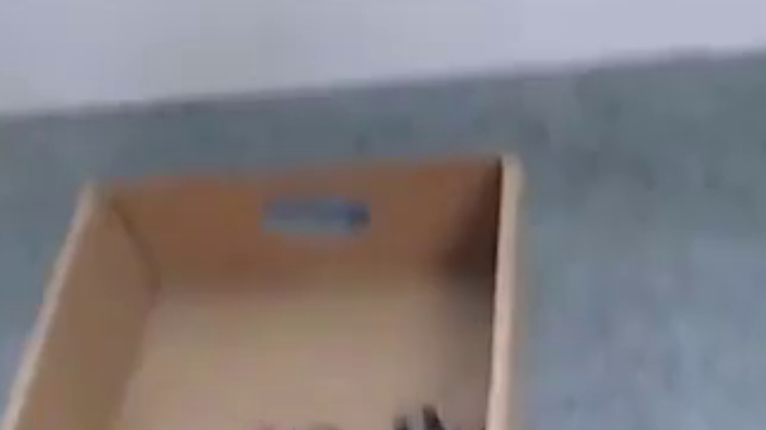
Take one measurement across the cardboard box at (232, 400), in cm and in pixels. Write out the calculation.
True size ≈ 18.8 cm
Edges: (5, 416), (515, 382)
Size in pixels = √((515 − 5)² + (416 − 382)²) = 511 px
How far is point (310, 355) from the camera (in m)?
0.471
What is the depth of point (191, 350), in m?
0.485
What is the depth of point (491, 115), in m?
0.535
